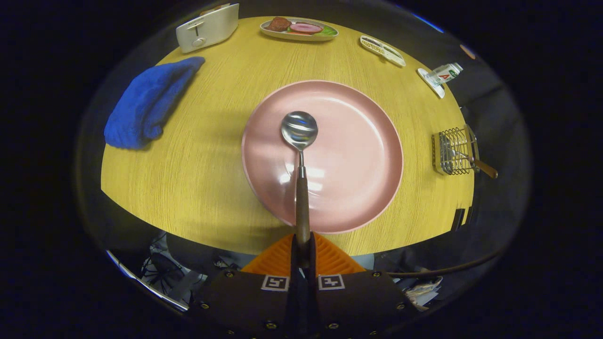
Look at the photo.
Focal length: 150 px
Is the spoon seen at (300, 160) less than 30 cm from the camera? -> yes
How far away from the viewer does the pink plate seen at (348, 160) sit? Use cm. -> 18.8 cm
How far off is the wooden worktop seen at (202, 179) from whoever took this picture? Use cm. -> 15.5 cm
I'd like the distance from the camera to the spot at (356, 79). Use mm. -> 216 mm
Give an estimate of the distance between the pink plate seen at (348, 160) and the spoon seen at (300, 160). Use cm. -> 6.5 cm
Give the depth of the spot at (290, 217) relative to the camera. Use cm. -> 15.7 cm
